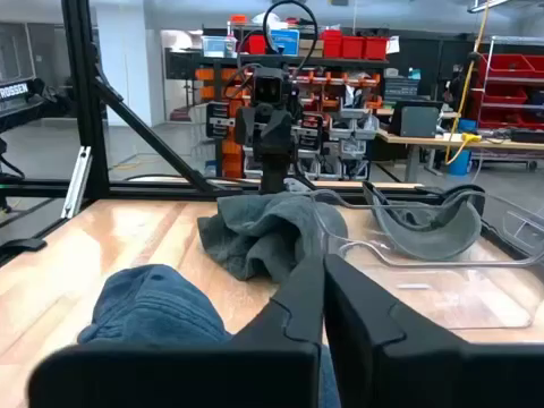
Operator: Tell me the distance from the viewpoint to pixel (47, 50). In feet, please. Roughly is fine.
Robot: 14
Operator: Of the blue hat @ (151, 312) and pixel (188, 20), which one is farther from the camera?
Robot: pixel (188, 20)
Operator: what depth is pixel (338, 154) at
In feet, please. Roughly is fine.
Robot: 8
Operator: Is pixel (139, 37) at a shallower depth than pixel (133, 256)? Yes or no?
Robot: no
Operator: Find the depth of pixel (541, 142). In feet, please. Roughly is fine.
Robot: 7
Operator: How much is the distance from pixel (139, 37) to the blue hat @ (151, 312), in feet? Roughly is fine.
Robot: 18
